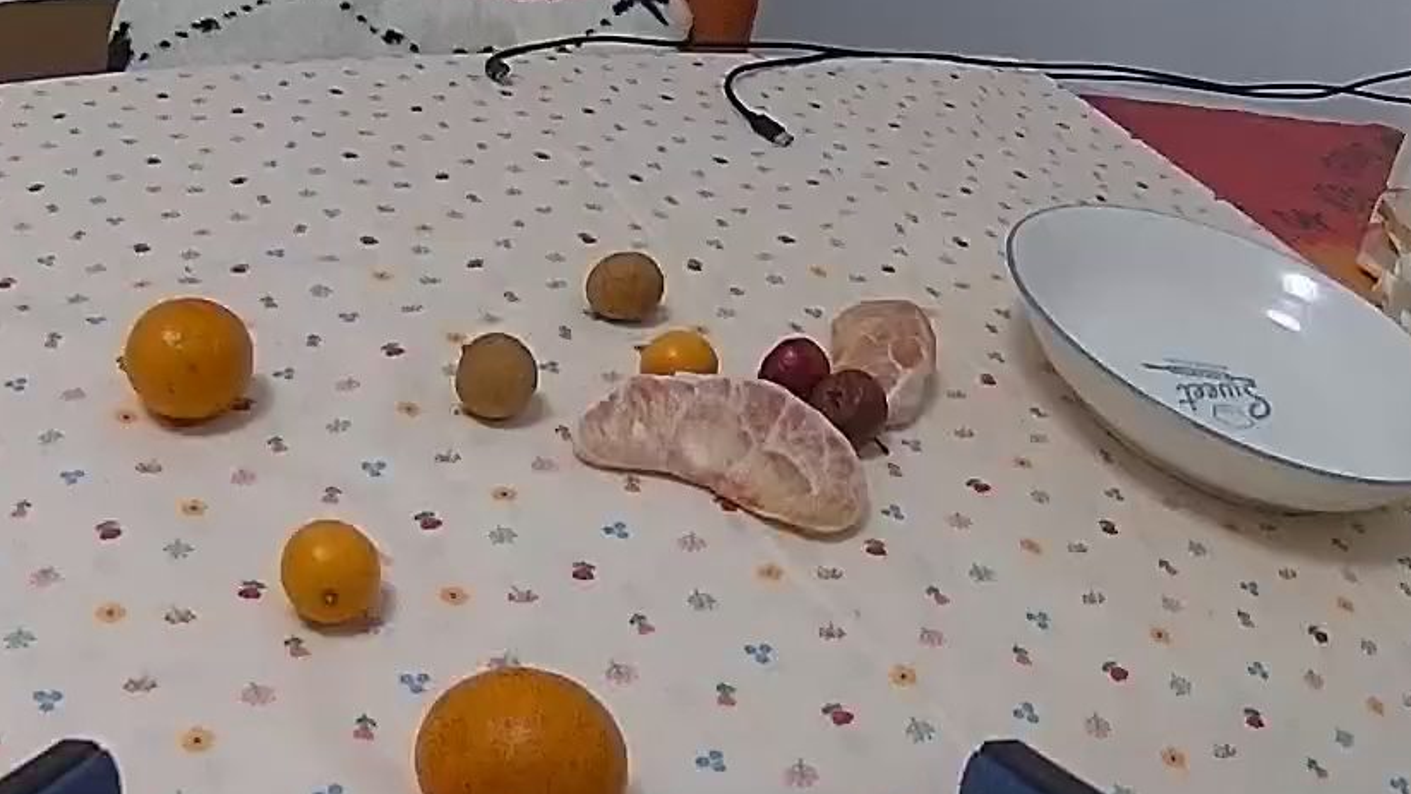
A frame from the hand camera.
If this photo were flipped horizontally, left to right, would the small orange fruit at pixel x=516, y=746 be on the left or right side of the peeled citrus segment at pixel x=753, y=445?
right
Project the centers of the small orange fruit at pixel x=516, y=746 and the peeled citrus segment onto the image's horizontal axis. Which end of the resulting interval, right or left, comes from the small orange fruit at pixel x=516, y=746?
left
